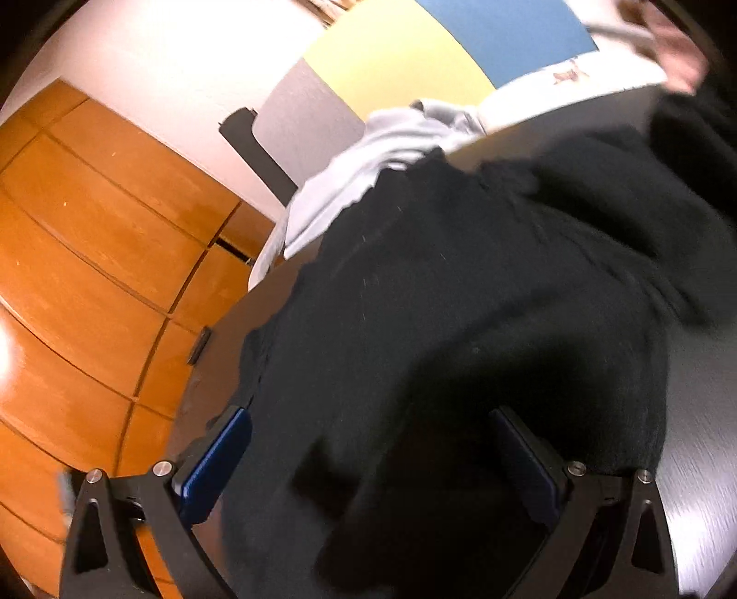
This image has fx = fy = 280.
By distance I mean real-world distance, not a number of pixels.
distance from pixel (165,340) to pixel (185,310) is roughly sixteen centimetres
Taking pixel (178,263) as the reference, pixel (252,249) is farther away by twenty-nine centimetres.
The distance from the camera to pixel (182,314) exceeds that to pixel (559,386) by ninety-four centimetres.
